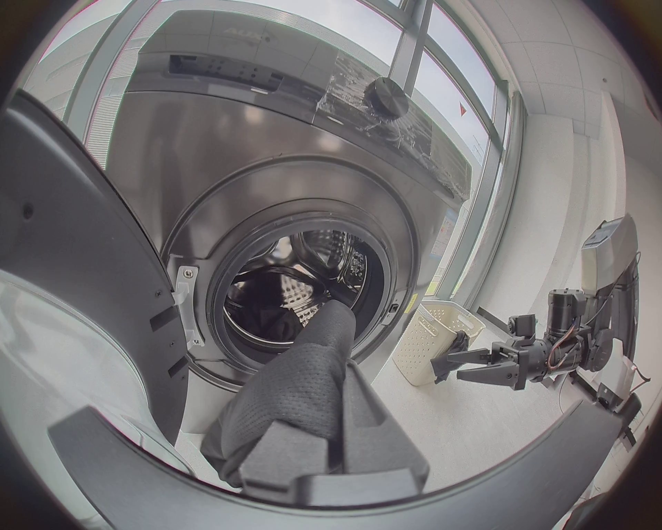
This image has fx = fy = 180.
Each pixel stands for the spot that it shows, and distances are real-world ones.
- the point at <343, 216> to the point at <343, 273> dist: 44.2 centimetres
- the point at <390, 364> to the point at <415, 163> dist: 89.2 centimetres
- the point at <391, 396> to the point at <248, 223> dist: 80.1 centimetres
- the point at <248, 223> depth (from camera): 18.8 centimetres
